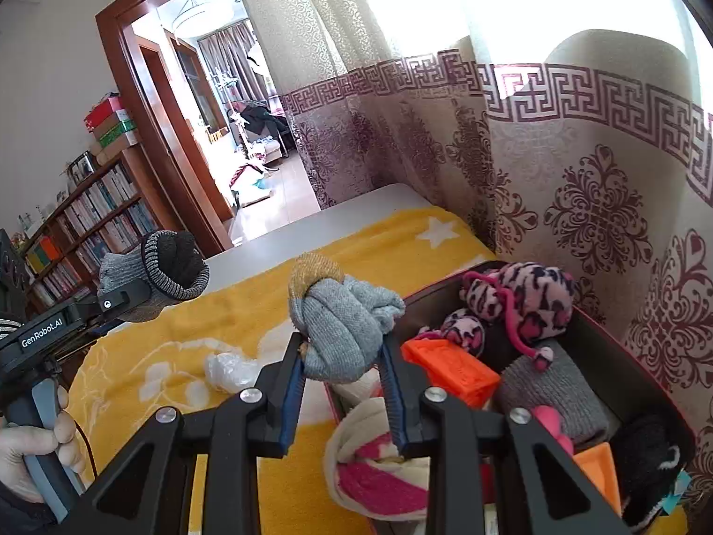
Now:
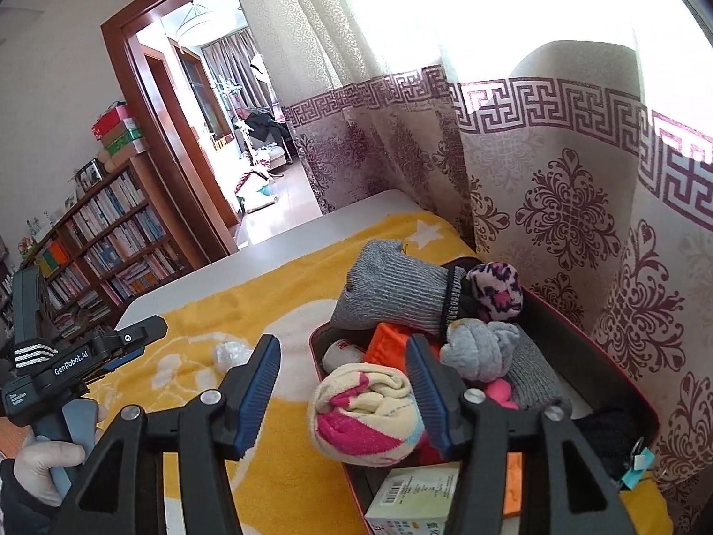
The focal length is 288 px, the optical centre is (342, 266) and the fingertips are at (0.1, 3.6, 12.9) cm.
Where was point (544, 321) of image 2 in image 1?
[580, 331]
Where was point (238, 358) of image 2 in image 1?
[233, 373]
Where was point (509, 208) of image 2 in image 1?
[539, 206]
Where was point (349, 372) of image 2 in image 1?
[377, 412]
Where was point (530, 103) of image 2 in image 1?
[565, 93]
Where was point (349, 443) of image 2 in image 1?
[380, 501]
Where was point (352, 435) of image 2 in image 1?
[384, 492]
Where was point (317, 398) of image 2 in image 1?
[337, 446]
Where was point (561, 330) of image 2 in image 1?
[598, 342]
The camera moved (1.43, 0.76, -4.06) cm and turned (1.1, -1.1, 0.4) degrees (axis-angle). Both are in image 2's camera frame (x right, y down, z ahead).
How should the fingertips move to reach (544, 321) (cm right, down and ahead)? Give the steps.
Match in image 1: (580, 331)
Lens distortion: too large to triangulate
Depth ~ 17.9 cm
Right of the camera ~ 15.6 cm
Down from the camera ~ 4.2 cm
Offset = (right, down, depth) - fingertips = (15.6, 4.2, 17.9) - (0.1, 3.6, 12.9) = (15.5, 0.6, 5.0) cm
Is that point where the fingertips would close? no
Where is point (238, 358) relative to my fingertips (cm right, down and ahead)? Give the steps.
Match in image 1: (233, 373)
Lens distortion: too large to triangulate
Depth ~ 29.2 cm
Right of the camera ~ -11.5 cm
Down from the camera ~ 10.1 cm
Offset = (right, down, depth) - fingertips = (-11.5, 10.1, 29.2) - (0.1, 3.6, 12.9) = (-11.6, 6.5, 16.3) cm
Is that point where the fingertips would close? no
